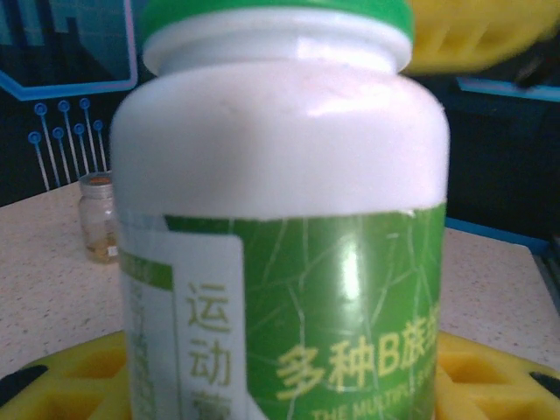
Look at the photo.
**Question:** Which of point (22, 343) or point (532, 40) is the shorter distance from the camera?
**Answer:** point (532, 40)

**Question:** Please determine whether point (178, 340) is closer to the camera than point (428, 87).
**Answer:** yes

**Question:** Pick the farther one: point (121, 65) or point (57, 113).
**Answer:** point (121, 65)

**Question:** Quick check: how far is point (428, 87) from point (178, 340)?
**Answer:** about 57.8 cm

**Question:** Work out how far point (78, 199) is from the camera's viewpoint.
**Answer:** about 51.7 cm

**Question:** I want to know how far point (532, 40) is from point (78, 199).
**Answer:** about 57.0 cm

